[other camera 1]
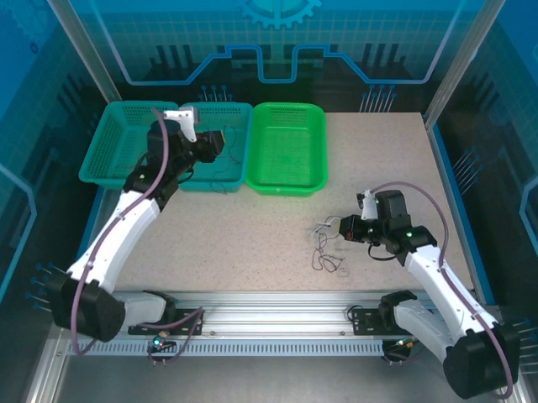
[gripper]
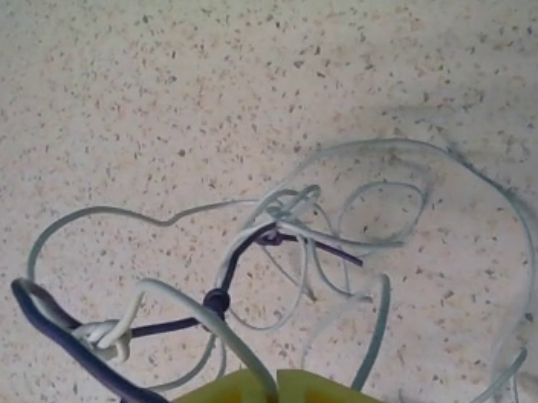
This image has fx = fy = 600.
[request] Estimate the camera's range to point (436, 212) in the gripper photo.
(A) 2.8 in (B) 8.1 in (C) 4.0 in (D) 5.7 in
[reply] B
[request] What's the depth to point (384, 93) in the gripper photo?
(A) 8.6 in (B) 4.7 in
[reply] A
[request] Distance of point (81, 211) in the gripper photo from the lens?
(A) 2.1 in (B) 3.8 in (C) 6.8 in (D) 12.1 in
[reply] D
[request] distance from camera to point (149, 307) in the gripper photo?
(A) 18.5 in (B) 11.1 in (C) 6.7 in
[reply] B
